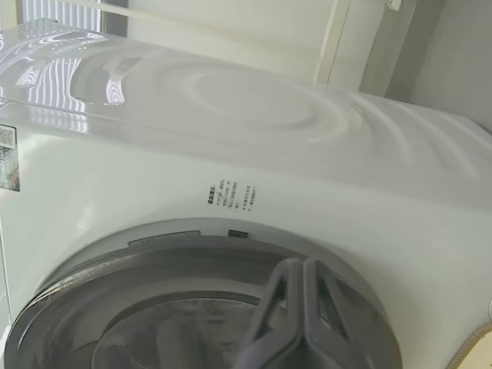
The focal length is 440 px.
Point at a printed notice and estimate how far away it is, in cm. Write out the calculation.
Position in the image: (229, 194)
Endpoints: (208, 190), (255, 199)
Size in pixels = √((255 − 208)² + (199 − 190)²) = 48 px
Real size ≈ 4.6 cm
Distance = focal length × real size ÷ size in pixels = 440 × 4.6 ÷ 48 = 42.2 cm
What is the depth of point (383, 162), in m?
0.506
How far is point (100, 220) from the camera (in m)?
0.433
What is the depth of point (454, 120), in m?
0.764
